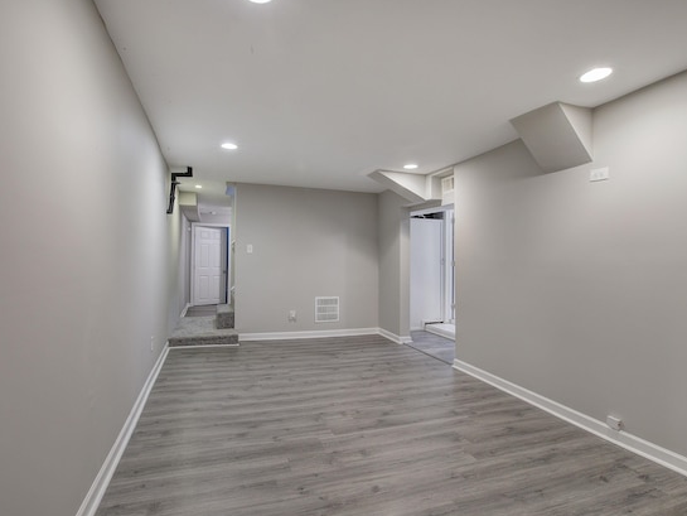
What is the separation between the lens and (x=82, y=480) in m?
1.37

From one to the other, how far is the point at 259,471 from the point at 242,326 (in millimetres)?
3257

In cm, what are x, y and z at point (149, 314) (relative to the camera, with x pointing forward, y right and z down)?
(290, -181, 53)

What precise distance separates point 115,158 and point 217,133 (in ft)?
4.25

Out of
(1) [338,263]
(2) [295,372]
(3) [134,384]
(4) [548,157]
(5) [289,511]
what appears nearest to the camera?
(5) [289,511]

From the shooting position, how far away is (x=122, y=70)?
1.92 metres

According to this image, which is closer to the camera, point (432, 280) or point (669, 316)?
point (669, 316)

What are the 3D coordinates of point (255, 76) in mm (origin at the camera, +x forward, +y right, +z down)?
(2058, -573, -1158)

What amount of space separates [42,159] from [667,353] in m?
3.38

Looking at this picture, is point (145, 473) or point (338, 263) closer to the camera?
point (145, 473)

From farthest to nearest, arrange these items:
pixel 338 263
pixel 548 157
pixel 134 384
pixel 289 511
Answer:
1. pixel 338 263
2. pixel 548 157
3. pixel 134 384
4. pixel 289 511

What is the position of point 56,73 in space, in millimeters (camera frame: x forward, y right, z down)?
(1124, -1051, -670)

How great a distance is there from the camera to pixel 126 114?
2.00m

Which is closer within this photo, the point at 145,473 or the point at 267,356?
the point at 145,473

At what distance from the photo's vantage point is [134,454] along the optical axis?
6.47ft

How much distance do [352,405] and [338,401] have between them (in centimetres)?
14

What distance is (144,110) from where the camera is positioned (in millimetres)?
2494

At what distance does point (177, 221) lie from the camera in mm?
5367

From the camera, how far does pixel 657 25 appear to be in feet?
5.61

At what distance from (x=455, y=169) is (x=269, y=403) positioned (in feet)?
10.8

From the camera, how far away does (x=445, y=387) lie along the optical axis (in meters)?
3.34

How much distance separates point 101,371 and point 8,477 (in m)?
0.81

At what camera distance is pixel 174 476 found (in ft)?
5.93
